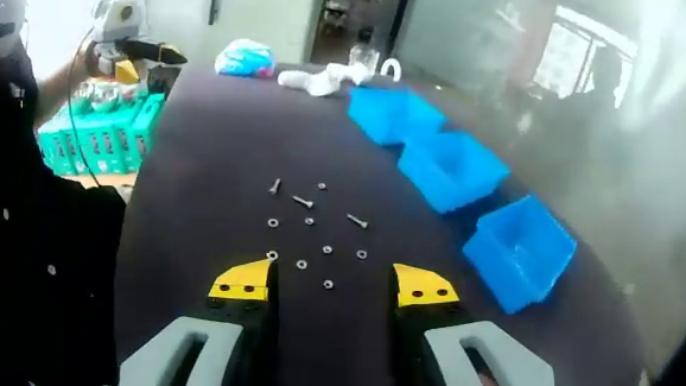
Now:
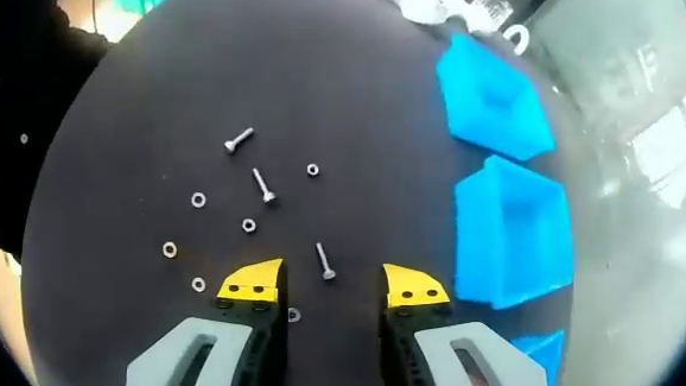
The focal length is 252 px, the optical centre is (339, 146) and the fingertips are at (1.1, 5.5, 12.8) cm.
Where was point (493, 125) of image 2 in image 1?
[398, 125]
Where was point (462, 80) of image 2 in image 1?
[368, 113]
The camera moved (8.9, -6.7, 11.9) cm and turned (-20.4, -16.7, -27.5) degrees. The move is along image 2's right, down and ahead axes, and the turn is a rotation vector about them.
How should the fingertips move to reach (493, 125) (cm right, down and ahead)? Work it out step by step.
Match in image 1: (398, 125)
Lens distortion: too large to triangulate
Depth by eye ≈ 22.3 cm
Right of the camera ≈ 15.7 cm
Down from the camera ≈ -2.2 cm
Offset = (right, down, depth) - fingertips = (15.7, -2.2, 22.3) - (1.1, 5.5, 12.8) = (14.6, -7.7, 9.5) cm
Between the fingers? no
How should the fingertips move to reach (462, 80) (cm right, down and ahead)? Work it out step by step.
Match in image 1: (368, 113)
Lens distortion: too large to triangulate
Depth by eye ≈ 24.0 cm
Right of the camera ≈ 13.1 cm
Down from the camera ≈ -7.1 cm
Offset = (right, down, depth) - fingertips = (13.1, -7.1, 24.0) - (1.1, 5.5, 12.8) = (12.0, -12.6, 11.2) cm
Between the fingers? no
